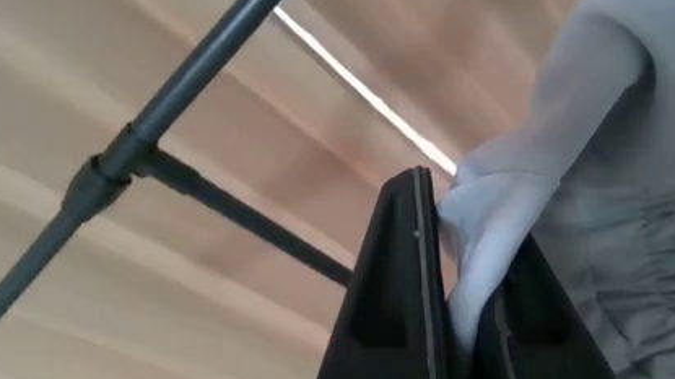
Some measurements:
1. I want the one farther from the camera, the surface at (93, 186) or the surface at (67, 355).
the surface at (67, 355)
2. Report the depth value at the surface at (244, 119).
29 inches
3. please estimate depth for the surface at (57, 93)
26 inches
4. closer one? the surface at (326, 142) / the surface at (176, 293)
the surface at (326, 142)
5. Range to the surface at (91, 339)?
37 inches
